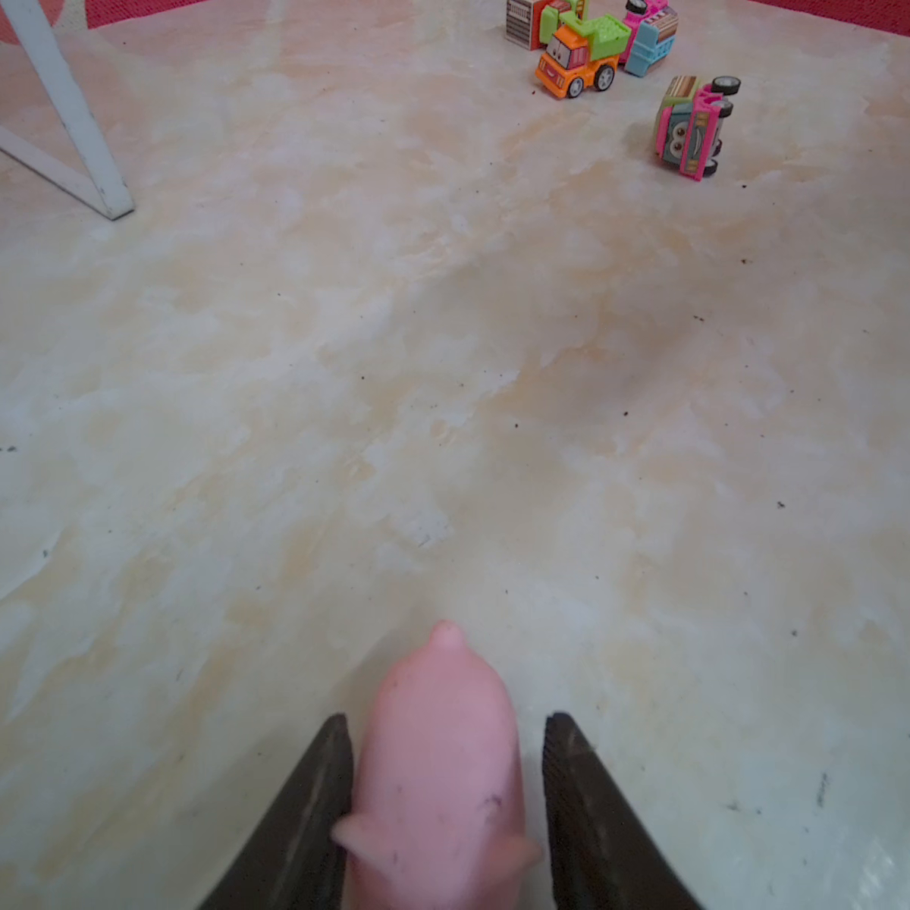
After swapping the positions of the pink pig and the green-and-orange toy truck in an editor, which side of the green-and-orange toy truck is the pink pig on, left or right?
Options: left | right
right
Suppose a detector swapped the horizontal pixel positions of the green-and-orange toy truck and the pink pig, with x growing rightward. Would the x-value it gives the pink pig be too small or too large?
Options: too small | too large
too large
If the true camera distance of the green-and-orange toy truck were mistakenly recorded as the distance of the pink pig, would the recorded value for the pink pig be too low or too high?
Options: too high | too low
too high
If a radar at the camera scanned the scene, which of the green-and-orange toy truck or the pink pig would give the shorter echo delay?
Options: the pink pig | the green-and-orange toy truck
the pink pig
